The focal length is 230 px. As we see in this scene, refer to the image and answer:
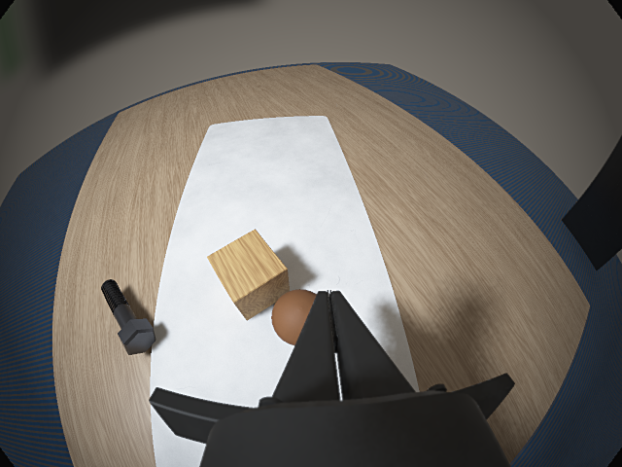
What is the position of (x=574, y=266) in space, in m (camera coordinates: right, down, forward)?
(2.521, 0.311, 1.189)

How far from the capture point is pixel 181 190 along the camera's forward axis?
27.7 cm

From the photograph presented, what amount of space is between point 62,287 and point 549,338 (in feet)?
2.02

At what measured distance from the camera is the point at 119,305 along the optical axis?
152 millimetres

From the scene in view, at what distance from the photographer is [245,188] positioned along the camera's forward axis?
0.907 ft

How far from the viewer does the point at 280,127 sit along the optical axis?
1.220 ft

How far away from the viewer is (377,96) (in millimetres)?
511

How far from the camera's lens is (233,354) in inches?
6.42

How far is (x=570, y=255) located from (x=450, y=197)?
8.306ft

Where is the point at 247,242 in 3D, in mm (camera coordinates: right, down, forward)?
(-49, 7, 175)

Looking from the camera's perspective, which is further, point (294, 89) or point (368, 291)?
point (294, 89)

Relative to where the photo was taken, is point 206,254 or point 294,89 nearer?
point 206,254

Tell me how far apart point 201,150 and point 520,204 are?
253.1 centimetres

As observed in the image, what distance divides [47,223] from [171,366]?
2.75 m

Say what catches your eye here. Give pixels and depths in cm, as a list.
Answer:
- ball [292, 313]: 14.6 cm
- bolt [131, 331]: 13.5 cm
- block [251, 273]: 15.9 cm

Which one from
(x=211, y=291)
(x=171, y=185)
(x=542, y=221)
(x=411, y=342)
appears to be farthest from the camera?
(x=542, y=221)

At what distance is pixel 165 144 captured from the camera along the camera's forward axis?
35.1cm

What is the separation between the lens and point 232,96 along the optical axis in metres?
0.48
